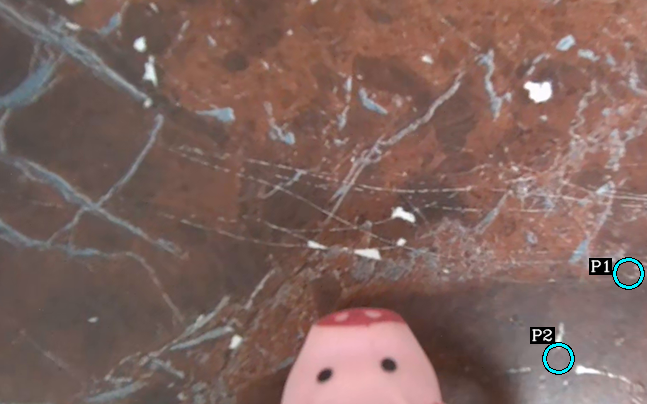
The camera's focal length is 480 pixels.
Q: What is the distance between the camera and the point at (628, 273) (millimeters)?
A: 102 millimeters
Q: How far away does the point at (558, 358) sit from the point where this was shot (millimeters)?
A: 102 millimeters
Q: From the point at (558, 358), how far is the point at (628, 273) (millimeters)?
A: 26 millimeters
